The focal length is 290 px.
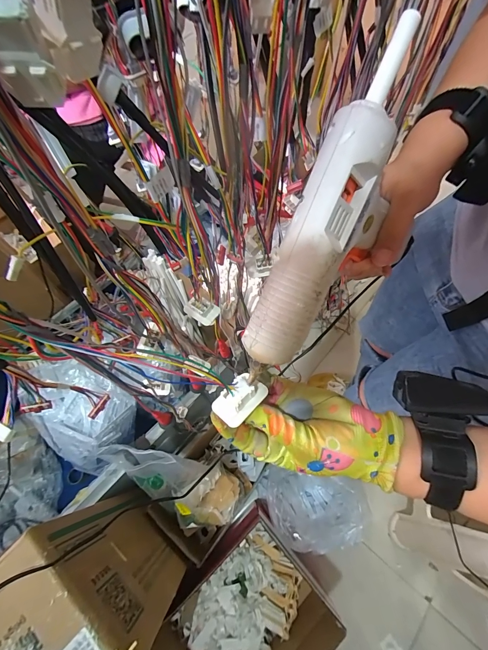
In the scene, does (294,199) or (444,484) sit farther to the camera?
(294,199)

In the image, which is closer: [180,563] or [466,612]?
[180,563]

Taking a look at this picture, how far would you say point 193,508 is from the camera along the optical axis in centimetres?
65.7

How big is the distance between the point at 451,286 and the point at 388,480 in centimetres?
29.3

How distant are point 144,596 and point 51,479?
53.6 cm

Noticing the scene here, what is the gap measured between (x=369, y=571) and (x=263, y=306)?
98.6 cm

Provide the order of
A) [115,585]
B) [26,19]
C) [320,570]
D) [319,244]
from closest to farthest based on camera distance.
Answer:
[26,19] < [319,244] < [115,585] < [320,570]

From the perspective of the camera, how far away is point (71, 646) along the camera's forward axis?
0.34 meters

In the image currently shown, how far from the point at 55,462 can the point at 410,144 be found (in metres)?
1.06

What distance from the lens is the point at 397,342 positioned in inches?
22.11

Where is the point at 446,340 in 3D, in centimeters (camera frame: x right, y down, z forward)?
(29.2, 2.2, 42.2)

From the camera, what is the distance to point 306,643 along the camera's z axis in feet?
2.09

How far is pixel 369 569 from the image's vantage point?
0.82 m

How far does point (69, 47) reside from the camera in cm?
12.4

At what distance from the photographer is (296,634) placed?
0.69 metres

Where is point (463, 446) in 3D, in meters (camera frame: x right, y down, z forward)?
(0.164, 0.091, 0.219)

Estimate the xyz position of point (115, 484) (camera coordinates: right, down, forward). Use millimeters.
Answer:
(-281, 349, 639)

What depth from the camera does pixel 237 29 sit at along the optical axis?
0.17 m

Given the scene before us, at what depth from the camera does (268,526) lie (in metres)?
0.68

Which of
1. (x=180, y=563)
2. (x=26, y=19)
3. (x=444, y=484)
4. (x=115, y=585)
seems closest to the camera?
(x=26, y=19)

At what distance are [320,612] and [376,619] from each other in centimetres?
19.0

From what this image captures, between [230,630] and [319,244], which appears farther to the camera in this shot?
[230,630]

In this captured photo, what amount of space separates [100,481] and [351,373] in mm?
801
